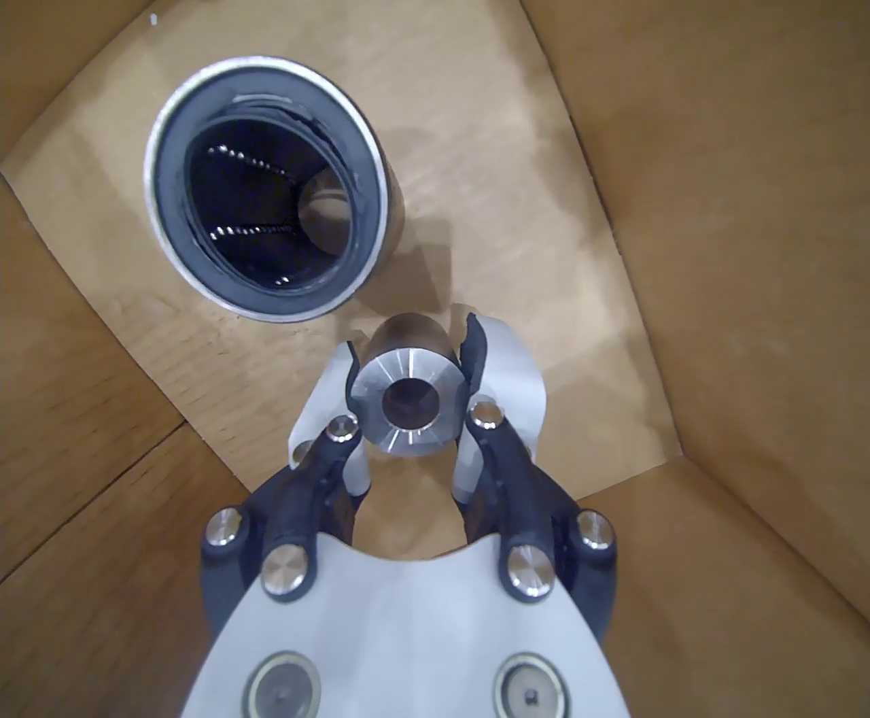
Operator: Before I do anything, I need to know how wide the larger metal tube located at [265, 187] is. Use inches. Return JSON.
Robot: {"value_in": 2.0}
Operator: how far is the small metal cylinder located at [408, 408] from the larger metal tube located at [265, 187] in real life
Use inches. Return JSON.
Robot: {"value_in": 3.1}
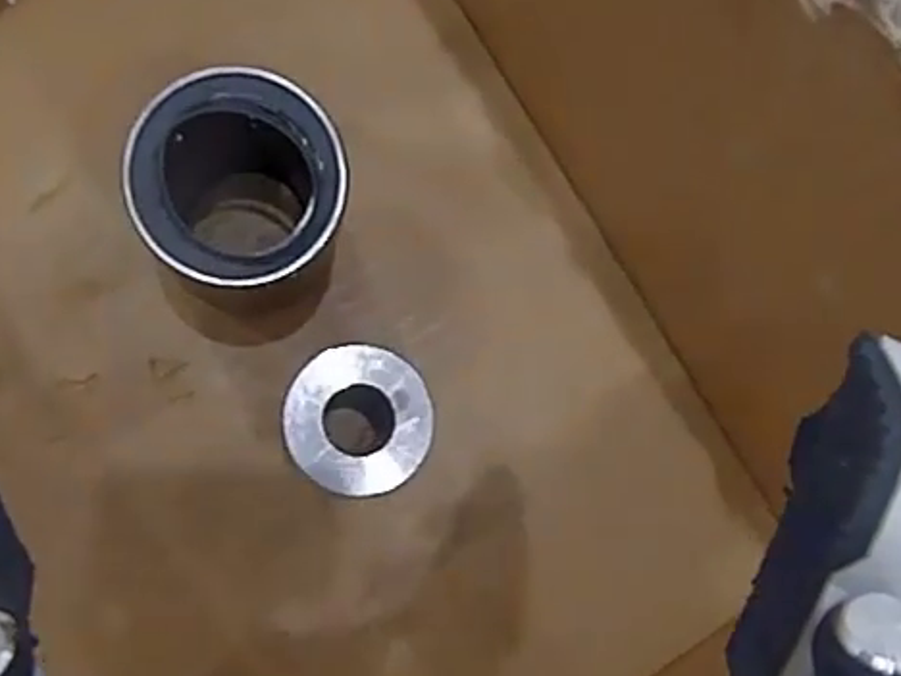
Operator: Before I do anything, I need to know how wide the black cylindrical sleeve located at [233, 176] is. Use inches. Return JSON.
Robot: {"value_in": 2.0}
